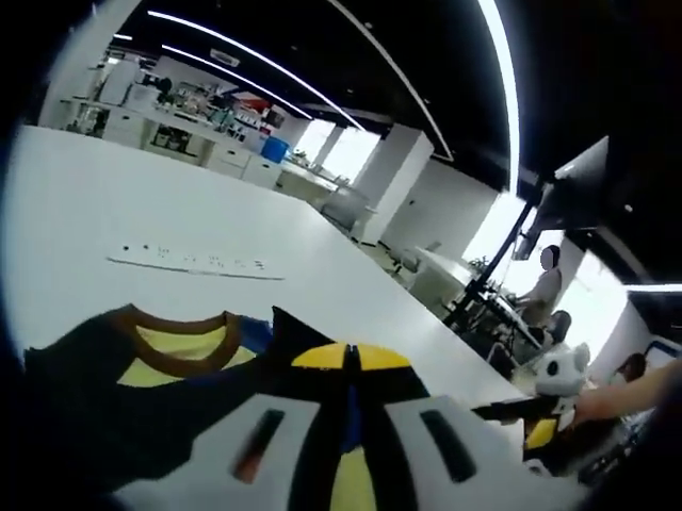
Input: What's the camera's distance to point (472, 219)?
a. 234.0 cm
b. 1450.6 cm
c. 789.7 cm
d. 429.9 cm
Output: d
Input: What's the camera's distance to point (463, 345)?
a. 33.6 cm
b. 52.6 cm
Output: b
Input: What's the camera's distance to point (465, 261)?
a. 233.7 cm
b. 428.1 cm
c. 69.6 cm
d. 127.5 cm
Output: b
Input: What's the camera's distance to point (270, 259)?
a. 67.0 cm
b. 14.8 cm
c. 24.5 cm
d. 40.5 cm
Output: d
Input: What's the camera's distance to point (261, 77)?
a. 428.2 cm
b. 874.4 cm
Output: a
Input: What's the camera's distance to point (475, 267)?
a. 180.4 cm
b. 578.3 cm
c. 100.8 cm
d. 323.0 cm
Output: d
